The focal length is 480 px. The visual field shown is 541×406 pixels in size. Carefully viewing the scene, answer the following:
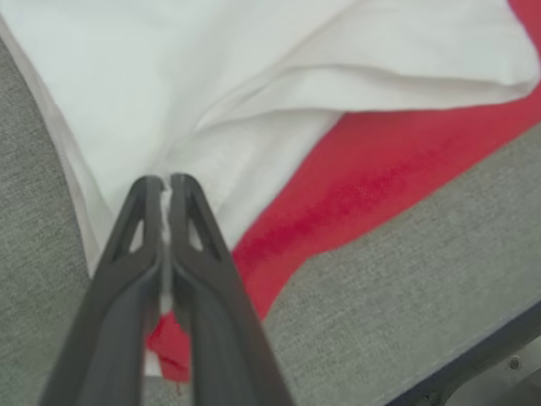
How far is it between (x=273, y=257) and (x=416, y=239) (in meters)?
0.055

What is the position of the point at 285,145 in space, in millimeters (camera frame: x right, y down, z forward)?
(4, -17, 140)

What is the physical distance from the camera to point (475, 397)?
17.52 inches

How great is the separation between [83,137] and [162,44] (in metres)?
0.033

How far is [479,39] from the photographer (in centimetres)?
13.7

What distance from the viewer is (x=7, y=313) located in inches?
5.29

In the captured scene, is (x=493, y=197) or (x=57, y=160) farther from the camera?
(x=493, y=197)

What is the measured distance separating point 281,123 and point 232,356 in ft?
0.271

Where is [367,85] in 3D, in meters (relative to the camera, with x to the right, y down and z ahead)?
(0.025, -0.032, 0.134)

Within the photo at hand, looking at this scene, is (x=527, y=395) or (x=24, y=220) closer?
(x=24, y=220)

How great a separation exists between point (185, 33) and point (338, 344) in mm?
117

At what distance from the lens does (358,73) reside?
133 mm

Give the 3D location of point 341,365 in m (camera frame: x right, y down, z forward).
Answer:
(0.023, 0.056, 0.182)

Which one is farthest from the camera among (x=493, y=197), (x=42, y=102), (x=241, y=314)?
(x=493, y=197)

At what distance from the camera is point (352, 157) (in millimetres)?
162

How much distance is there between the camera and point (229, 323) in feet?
0.240

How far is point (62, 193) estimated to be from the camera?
135 millimetres

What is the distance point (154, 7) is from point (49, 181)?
0.060 m

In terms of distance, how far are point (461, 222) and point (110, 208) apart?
0.124 meters

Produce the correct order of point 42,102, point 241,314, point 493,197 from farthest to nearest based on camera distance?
point 493,197 > point 42,102 > point 241,314

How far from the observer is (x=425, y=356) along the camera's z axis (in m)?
0.194

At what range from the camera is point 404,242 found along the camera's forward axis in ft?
0.589

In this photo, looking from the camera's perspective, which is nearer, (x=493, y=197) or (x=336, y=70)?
(x=336, y=70)
